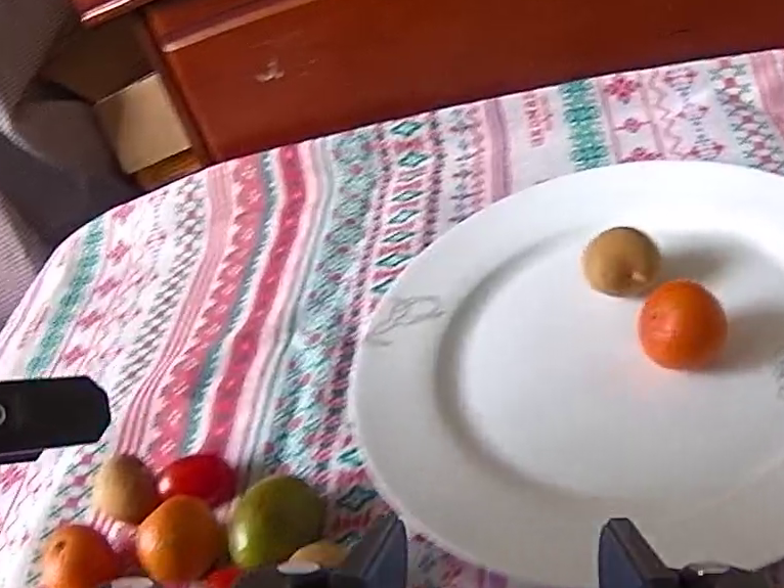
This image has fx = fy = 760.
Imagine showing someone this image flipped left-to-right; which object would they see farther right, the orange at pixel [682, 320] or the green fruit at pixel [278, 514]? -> the green fruit
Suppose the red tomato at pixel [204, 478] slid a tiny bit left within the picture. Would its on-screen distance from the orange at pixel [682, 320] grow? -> yes
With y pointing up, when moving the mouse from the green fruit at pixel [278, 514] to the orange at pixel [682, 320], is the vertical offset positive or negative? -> positive
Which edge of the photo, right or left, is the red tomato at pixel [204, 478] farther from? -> right
